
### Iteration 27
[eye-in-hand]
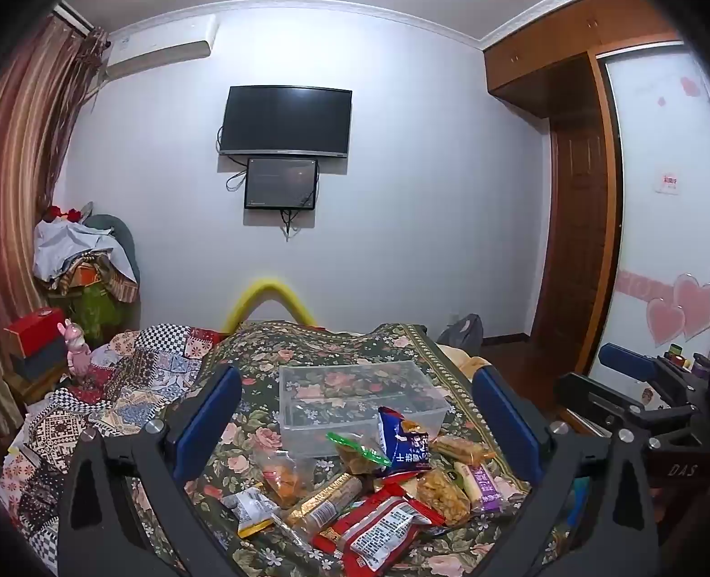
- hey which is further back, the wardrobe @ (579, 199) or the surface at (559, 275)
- That's the surface at (559, 275).

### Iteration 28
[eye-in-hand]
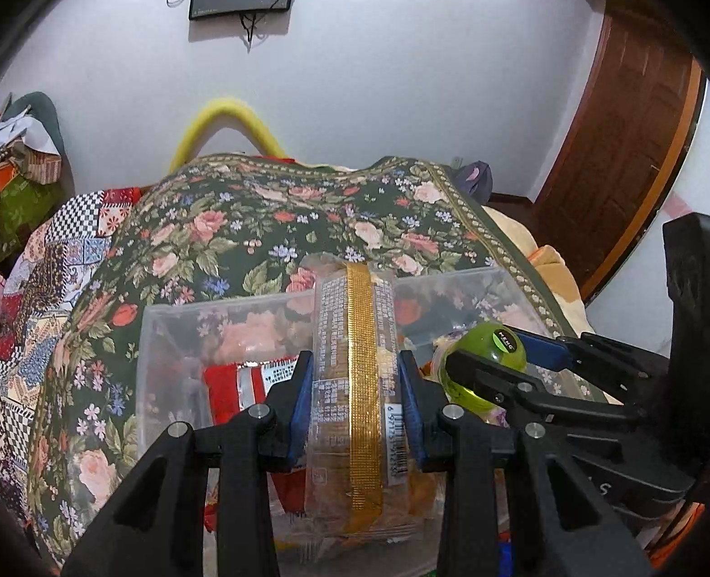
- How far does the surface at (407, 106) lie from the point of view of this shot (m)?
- 1.14 m or so.
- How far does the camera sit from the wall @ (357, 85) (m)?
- About 1.00 m.
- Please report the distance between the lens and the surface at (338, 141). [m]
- 1.21 m from the camera.
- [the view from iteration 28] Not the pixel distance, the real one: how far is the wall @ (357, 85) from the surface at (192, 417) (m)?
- Estimated: 1.31 m.
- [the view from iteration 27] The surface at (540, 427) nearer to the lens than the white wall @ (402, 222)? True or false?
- True
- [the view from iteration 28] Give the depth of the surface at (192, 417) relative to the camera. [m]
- Roughly 0.15 m from the viewpoint.
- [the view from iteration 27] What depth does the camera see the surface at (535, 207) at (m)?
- Approximately 1.88 m.
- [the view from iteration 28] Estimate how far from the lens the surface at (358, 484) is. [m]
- 0.08 m from the camera.
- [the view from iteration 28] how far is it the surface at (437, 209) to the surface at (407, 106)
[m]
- Around 1.06 m, point to point.
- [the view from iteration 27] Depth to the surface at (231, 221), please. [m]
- 1.45 m, roughly.
